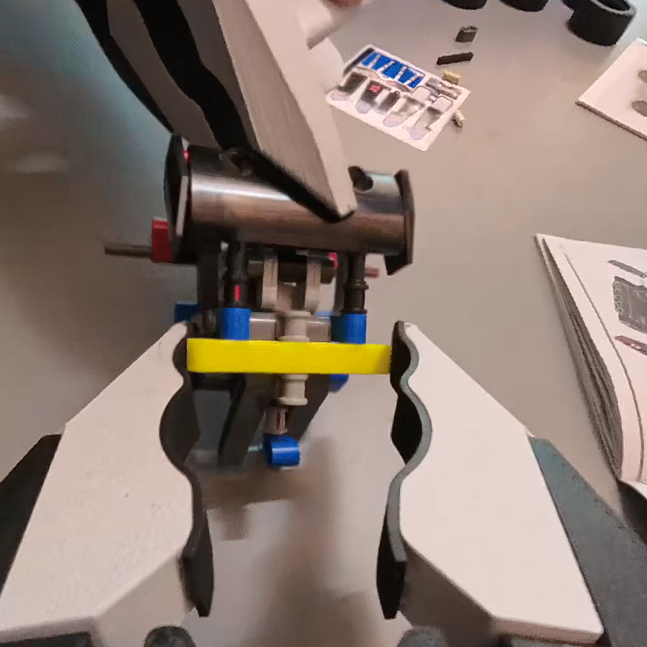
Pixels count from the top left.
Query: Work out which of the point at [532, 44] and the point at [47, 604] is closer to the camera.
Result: the point at [47, 604]
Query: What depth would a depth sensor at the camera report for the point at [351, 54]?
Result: roughly 35.9 cm
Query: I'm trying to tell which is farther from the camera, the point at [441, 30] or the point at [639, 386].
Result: the point at [441, 30]
